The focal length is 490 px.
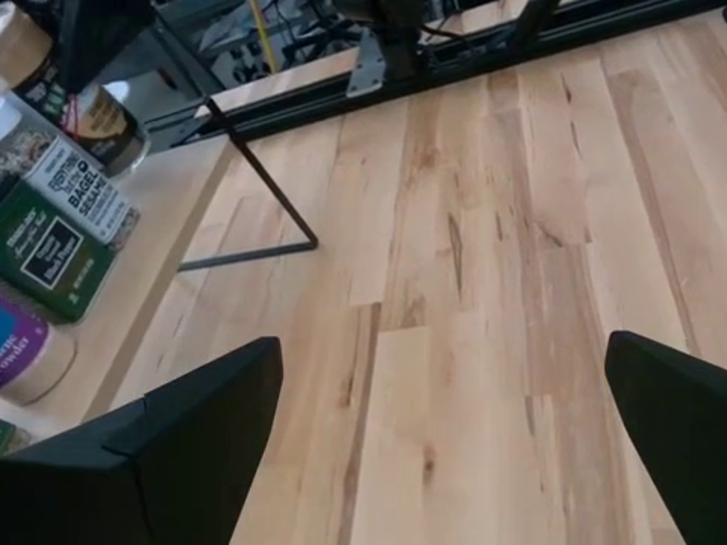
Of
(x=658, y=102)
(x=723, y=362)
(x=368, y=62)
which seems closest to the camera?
(x=723, y=362)

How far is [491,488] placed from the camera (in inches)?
11.72

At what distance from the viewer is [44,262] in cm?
30.7

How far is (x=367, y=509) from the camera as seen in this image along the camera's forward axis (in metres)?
0.32

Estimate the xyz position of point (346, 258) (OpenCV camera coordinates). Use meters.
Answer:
(-0.016, -0.014, 0.485)

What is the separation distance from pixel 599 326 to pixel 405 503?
0.587ft

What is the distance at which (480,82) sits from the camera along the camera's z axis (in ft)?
1.91

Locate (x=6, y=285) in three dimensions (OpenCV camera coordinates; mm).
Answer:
(-199, 7, 289)

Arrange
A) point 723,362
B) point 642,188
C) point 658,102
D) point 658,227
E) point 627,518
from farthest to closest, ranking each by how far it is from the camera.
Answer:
point 658,102, point 642,188, point 658,227, point 723,362, point 627,518

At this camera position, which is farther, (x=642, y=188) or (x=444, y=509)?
(x=642, y=188)

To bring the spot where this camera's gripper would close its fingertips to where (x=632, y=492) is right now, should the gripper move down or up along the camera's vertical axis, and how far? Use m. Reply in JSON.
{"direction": "down", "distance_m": 0.105}

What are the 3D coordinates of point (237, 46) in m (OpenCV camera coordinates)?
(-0.618, -1.116, 2.473)

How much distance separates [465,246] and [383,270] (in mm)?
78

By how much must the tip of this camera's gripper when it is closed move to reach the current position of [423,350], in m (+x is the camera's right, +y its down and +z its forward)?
(0.028, 0.041, 0.273)

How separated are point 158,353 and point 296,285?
158mm

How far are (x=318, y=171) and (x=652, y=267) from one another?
0.39m

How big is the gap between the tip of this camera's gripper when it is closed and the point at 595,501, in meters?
0.23

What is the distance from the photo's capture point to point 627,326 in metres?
0.32

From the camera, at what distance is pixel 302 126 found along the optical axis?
0.69m

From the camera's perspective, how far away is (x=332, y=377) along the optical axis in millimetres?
401

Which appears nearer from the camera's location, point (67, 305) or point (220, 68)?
point (67, 305)

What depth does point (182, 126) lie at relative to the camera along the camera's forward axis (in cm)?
79.9

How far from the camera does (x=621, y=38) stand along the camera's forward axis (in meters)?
0.53

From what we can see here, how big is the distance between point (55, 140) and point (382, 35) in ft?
1.30

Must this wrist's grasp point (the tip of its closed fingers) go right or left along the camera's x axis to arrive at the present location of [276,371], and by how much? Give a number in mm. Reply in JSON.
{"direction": "left", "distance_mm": 37}

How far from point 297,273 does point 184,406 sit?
0.43 m
